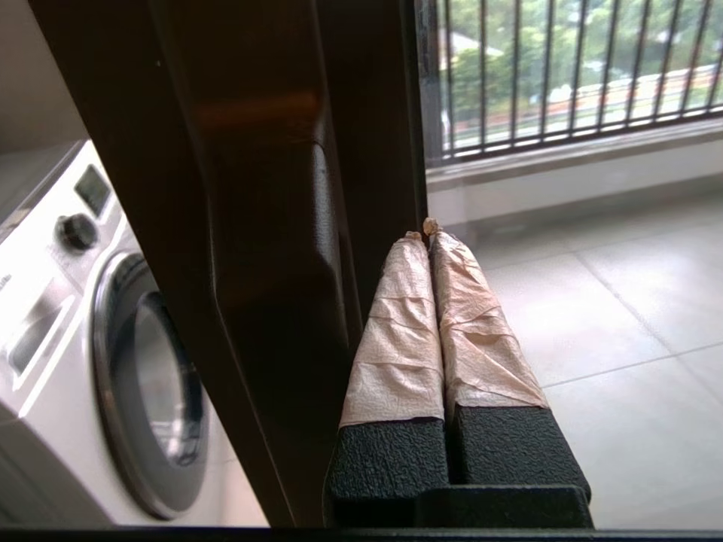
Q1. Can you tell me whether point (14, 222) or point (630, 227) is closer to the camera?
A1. point (14, 222)

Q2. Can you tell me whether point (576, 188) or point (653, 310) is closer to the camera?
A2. point (653, 310)

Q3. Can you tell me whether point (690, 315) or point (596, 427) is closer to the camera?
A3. point (596, 427)

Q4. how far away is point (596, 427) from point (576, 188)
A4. about 102 centimetres

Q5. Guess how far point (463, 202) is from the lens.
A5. about 187 centimetres

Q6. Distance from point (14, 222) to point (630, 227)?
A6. about 204 centimetres

